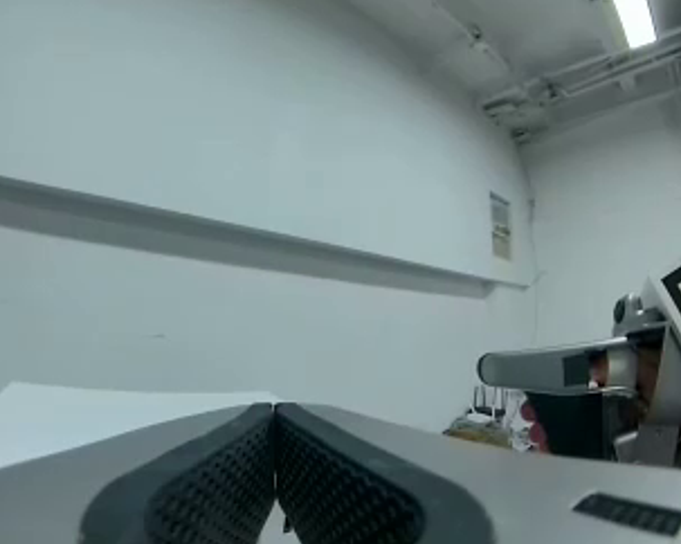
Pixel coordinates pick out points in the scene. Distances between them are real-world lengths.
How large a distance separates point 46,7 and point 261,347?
1.749 metres

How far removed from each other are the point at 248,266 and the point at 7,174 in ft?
3.398

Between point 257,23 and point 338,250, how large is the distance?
1254 millimetres

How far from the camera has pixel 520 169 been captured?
3.276m

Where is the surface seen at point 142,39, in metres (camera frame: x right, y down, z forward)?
(-0.780, -0.967, 1.057)

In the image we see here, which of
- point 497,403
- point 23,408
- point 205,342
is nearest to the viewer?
point 23,408

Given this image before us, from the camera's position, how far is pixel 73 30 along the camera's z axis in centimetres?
86.9

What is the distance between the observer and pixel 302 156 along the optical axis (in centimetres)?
154.8

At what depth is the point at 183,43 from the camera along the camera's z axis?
117.2 centimetres

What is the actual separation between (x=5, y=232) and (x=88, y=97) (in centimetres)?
59.7

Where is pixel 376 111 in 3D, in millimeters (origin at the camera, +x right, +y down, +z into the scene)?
(237, -947, 1915)

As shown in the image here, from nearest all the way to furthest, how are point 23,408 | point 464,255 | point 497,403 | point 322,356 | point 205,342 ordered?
point 23,408 < point 205,342 < point 322,356 < point 464,255 < point 497,403

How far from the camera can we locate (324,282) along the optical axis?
1777mm

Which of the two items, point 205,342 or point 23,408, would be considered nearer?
point 23,408

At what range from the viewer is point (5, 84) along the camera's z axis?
2.379ft

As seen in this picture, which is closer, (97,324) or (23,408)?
(23,408)

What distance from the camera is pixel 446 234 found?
7.438 ft

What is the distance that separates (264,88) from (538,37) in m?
2.323

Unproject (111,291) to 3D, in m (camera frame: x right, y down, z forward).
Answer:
(-0.865, 0.087, 1.111)

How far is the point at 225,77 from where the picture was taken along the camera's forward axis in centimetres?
130.2

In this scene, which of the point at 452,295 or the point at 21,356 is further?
the point at 452,295

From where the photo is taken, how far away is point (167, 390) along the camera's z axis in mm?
1236

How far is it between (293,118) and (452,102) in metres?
1.624
